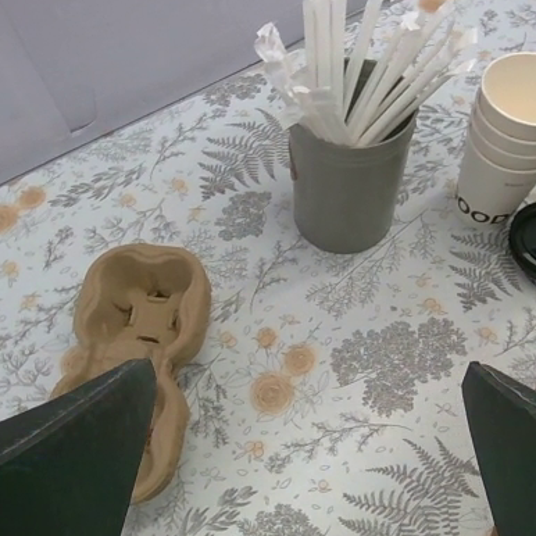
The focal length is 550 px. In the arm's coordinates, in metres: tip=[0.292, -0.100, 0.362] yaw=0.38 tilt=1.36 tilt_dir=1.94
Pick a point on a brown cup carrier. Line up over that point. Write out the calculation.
Brown cup carrier: pixel (138, 331)
Spot straight below the gripper: (306, 522)
Gap right in the image ≈ -0.152 m
Gap up in the image ≈ 0.156 m
Image right, in the arm's axes = (cos(yaw), sin(yaw)) = (cos(0.38), sin(0.38)) = (0.929, 0.371)
Image up, in the arm's axes = (-sin(yaw), cos(yaw)) = (-0.371, 0.929)
Move = gap right × image right + gap up × image up = -0.152 × (0.929, 0.371) + 0.156 × (-0.371, 0.929) = (-0.199, 0.089) m
New position = tip + move = (0.292, -0.100) + (-0.199, 0.089) = (0.093, -0.011) m
Length of the move = √((-0.199)² + 0.089²) = 0.218 m
Lined up before the move (within 0.02 m)? 0.218 ≥ 0.02, so no
